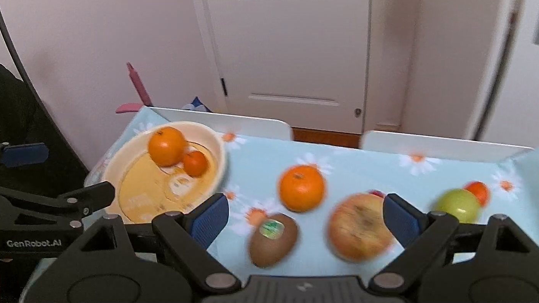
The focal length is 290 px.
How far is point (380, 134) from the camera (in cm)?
39.0
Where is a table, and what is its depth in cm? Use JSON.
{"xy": [354, 159], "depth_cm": 40.2}
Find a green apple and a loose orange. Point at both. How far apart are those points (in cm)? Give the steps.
Green apple: at (457, 205), depth ≈ 27.7 cm
Loose orange: at (302, 188), depth ≈ 32.4 cm
Gap in the image plane ≈ 17.3 cm
Depth gap = 32.4 - 27.7 = 4.7 cm
Distance = √(gap in the image plane² + depth gap²) = √(17.3² + 4.7²) = 17.9 cm
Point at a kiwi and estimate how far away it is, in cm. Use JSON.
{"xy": [273, 241], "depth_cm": 27.7}
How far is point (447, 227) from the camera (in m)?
0.080
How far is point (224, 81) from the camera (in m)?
1.531
